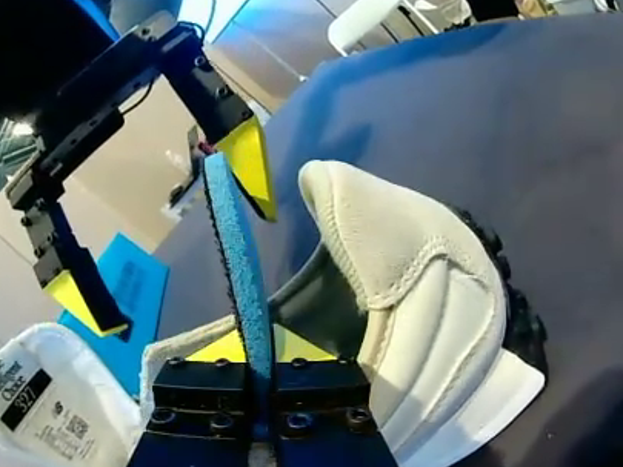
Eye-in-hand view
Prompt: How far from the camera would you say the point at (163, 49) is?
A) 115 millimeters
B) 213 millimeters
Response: A) 115 millimeters

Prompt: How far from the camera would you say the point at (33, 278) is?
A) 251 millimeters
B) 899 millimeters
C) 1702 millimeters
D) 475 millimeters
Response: C) 1702 millimeters

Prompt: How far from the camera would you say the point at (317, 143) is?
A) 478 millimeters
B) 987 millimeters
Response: A) 478 millimeters

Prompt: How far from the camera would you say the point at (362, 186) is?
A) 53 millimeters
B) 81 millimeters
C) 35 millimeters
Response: B) 81 millimeters

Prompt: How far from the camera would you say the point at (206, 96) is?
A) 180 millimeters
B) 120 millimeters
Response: B) 120 millimeters

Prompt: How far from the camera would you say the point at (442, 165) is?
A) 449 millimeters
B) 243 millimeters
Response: B) 243 millimeters

